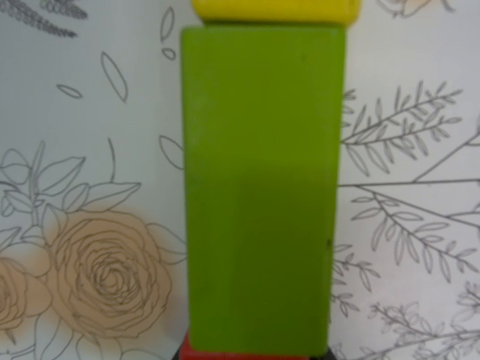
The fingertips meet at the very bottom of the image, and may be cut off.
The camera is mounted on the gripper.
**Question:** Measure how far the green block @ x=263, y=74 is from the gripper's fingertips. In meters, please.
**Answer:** 0.080 m away.

